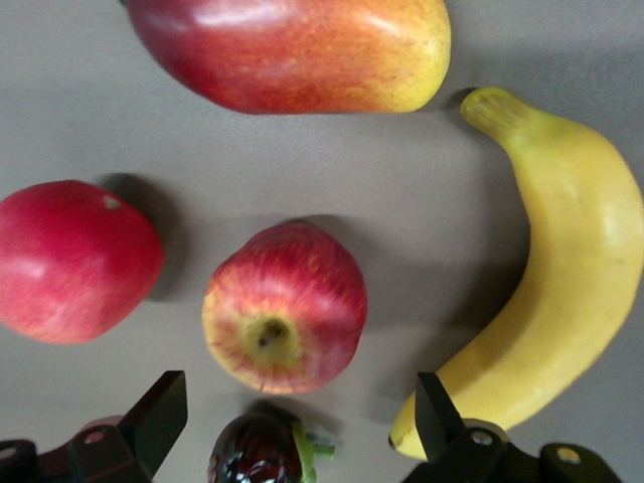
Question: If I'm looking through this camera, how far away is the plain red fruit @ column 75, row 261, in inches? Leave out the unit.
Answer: 6.4

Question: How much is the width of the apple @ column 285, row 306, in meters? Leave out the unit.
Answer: 0.073

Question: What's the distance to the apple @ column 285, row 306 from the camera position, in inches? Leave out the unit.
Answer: 5.9

